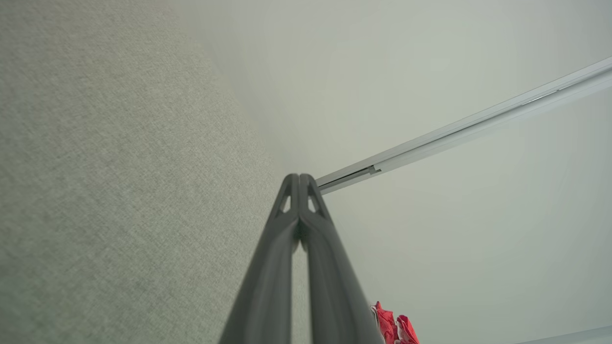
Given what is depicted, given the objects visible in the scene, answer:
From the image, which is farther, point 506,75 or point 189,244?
point 506,75

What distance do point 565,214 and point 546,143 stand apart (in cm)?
25.2

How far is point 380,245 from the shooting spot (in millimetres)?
892

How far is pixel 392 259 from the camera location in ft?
3.002

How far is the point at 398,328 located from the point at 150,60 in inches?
28.00

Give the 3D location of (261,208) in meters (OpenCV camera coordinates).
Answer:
(-0.057, 0.047, 0.313)

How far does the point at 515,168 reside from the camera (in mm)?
685

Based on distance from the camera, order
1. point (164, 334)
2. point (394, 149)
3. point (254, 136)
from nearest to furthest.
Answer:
1. point (164, 334)
2. point (254, 136)
3. point (394, 149)

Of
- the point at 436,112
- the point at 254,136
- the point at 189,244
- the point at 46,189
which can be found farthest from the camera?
the point at 436,112

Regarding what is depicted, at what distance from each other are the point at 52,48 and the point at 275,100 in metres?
0.556

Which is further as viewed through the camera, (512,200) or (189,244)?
(512,200)

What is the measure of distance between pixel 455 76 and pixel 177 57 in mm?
630

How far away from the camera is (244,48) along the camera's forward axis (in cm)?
64.2

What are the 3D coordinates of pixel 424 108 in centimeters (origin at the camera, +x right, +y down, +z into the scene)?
(31.9, -17.2, 64.9)

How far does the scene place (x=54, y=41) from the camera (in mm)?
166

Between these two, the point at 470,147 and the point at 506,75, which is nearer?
the point at 506,75

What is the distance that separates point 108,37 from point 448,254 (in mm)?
1037

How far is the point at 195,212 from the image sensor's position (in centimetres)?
21.8

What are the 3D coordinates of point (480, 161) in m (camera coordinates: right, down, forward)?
(0.503, -0.030, 0.693)

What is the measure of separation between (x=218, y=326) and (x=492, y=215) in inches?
34.57

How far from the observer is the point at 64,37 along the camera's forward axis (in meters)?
0.173

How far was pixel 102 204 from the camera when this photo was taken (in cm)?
15.6

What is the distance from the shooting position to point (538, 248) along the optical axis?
0.797m
